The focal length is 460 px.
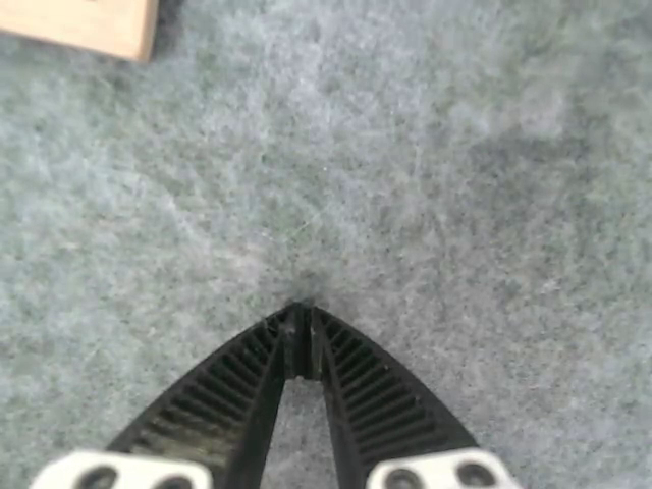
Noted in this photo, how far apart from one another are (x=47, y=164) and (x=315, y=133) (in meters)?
0.061

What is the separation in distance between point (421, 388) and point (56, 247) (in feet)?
0.293

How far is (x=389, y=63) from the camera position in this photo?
0.107 m

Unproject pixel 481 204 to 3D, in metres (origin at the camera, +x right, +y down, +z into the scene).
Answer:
(0.037, -0.010, 0.116)

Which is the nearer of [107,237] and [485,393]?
[107,237]

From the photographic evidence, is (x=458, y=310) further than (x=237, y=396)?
Yes

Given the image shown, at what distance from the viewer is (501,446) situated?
136 millimetres

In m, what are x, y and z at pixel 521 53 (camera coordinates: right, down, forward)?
(0.043, -0.045, 0.108)

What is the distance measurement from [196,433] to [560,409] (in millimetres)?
105

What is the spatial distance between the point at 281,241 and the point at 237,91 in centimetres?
3.6

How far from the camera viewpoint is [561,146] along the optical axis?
114mm

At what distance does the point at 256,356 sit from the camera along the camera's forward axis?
104 millimetres

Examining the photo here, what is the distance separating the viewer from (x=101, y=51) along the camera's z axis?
0.092 m

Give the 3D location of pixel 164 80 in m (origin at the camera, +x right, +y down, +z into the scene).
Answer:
(-0.038, -0.037, 0.103)

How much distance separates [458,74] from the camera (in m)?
0.108

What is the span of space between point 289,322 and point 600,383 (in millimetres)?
93

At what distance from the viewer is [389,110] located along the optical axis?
109 millimetres

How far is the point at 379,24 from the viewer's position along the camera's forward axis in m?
0.105

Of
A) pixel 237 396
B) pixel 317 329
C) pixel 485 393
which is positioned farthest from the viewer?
pixel 485 393

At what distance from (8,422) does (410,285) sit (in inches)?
4.32

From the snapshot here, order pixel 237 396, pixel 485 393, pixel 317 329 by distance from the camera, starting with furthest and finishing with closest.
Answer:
pixel 485 393 > pixel 317 329 > pixel 237 396

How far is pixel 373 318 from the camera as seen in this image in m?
0.121

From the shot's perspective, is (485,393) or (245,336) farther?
(485,393)
